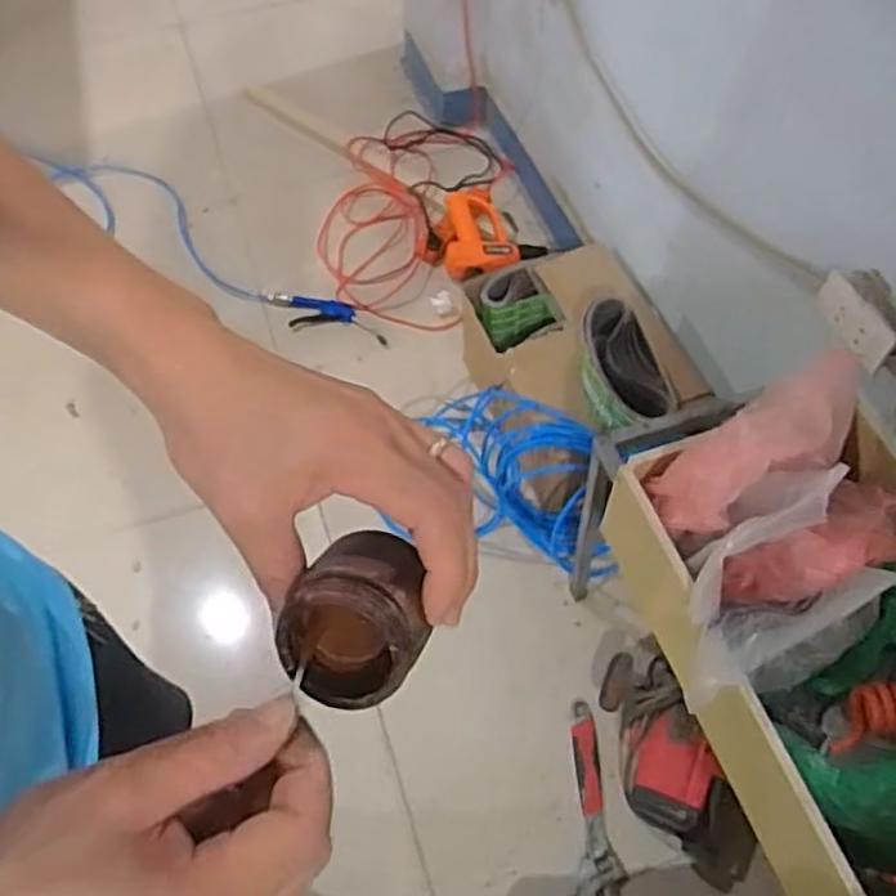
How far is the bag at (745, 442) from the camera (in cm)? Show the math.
Opposite edges: (657, 512), (857, 391)
Actual span ≈ 21.8 cm
Span in the image = √((857 - 657)² + (512 - 391)²) = 234 px
Focal length ≈ 830 px
Depth = focal length × actual span / span in the image = 830 × 21.8 / 234 = 77.3 cm
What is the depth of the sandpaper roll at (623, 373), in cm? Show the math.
Opposite edges: (597, 299), (641, 423)
Actual span ≈ 21.6 cm
Span in the image = √((641 - 597)² + (423 - 299)²) = 132 px
Depth = focal length × actual span / span in the image = 830 × 21.6 / 132 = 135.8 cm
